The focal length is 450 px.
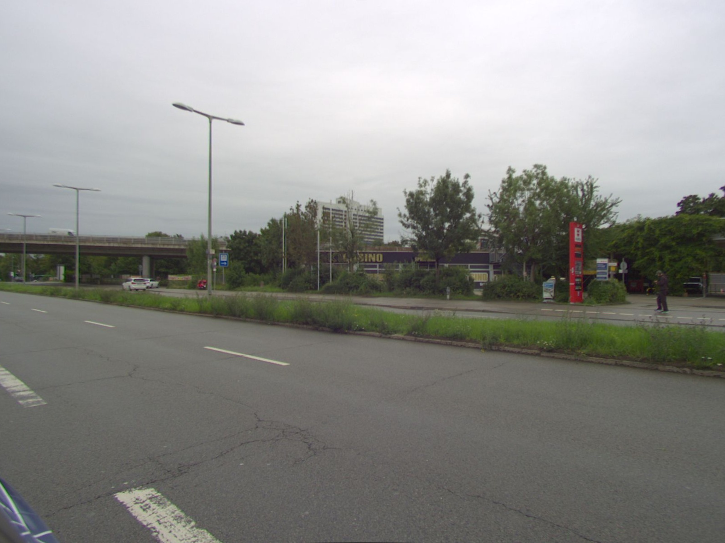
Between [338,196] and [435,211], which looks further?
[338,196]

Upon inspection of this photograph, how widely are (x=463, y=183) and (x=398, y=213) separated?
17.2 ft

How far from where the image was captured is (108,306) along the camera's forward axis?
21249mm

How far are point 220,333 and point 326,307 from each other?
2.62 meters

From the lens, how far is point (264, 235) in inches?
2457

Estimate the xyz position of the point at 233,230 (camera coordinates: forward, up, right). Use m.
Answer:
(63.16, 5.60, -17.96)

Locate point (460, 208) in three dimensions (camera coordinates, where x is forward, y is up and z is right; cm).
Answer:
(3080, 416, 666)

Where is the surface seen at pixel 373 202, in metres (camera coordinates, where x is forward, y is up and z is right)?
(38.89, 5.81, 0.97)

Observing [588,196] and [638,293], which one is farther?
[638,293]

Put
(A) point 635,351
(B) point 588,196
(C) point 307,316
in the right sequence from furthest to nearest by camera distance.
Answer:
(B) point 588,196, (C) point 307,316, (A) point 635,351

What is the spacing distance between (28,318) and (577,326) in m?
17.5

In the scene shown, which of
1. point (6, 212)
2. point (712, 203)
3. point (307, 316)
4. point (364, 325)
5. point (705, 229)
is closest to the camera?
point (364, 325)

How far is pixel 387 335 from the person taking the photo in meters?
10.1

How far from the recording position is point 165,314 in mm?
16805

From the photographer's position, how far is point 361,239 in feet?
121

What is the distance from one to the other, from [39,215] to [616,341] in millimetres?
62860

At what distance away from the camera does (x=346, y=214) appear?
125 ft

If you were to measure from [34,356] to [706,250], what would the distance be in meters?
41.6

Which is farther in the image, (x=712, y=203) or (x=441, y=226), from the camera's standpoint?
(x=712, y=203)

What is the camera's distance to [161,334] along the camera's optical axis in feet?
35.2

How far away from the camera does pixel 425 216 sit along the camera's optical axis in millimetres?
30445

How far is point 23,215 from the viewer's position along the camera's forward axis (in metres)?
52.3

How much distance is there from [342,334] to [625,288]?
24.1 m
